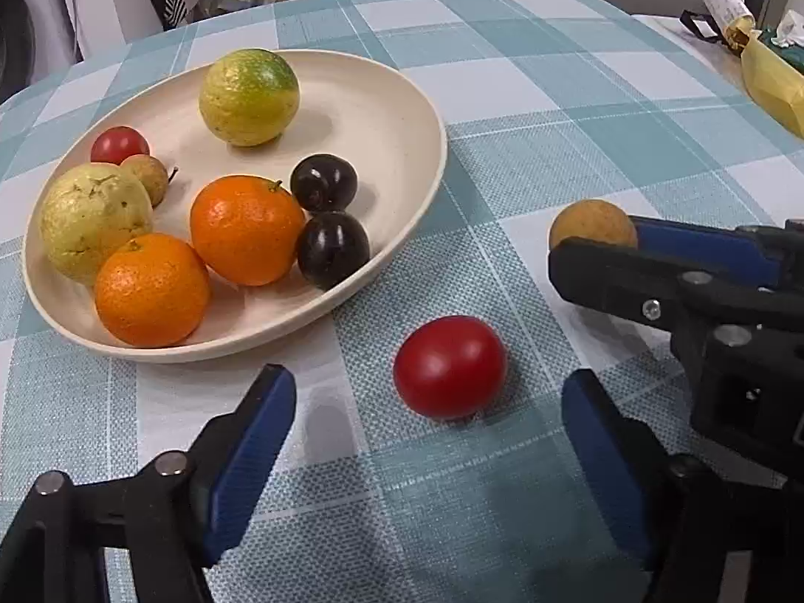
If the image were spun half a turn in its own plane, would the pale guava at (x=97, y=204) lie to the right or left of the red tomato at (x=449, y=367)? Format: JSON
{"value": "right"}

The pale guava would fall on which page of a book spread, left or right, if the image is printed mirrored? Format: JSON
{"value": "right"}

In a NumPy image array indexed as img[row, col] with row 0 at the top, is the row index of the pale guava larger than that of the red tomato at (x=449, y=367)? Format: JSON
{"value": "no"}

